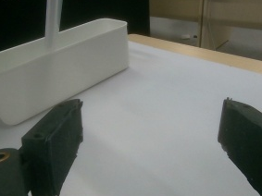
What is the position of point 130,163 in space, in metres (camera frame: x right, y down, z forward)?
(-0.001, 0.078, 0.242)

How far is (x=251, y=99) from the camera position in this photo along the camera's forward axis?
304mm

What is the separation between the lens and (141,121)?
0.298 meters

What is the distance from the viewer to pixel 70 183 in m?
0.230

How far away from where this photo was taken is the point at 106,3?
3.615 feet

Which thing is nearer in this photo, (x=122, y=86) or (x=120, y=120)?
(x=120, y=120)

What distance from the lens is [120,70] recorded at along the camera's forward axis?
0.421m

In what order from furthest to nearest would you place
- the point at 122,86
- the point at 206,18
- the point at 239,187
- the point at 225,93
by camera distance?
the point at 206,18 > the point at 122,86 > the point at 225,93 > the point at 239,187

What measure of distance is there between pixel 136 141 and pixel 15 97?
0.195 meters

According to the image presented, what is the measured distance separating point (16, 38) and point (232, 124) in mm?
942

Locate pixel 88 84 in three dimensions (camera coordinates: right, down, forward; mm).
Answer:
(-80, -25, 381)

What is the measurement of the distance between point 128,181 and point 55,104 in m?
0.201

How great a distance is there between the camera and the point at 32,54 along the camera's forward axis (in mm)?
378

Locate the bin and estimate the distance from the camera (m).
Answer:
(48, 74), 0.322 m

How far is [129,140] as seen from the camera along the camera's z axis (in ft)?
0.885

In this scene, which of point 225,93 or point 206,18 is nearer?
point 225,93

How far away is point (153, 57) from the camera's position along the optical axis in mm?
471

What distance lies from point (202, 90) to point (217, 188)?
0.177m
